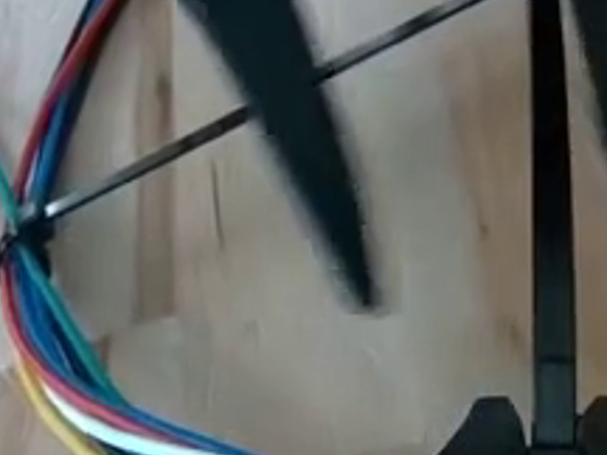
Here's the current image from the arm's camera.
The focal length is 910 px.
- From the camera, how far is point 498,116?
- 18.9 cm
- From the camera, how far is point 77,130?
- 23.8 cm
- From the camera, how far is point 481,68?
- 19.9 cm
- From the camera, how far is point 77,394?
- 17.5 cm
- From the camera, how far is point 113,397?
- 18.0 cm
